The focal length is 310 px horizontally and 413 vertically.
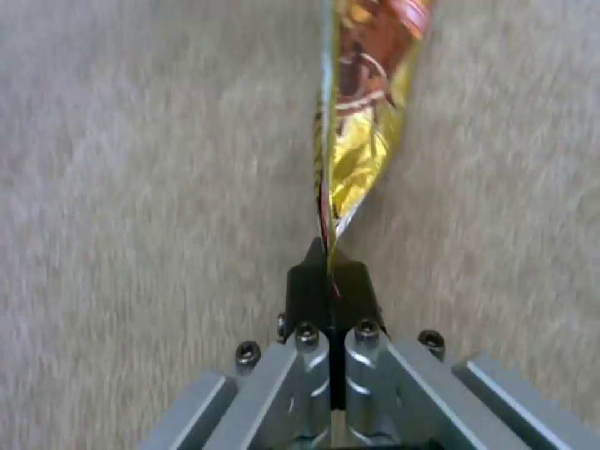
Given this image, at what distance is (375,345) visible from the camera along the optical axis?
9.2 cm

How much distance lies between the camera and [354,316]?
0.102 m

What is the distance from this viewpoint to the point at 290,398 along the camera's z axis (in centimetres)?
8.2

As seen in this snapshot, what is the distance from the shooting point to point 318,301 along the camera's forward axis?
10.7cm

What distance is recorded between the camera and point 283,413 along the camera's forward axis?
0.259 feet

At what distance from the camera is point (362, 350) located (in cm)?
9.1
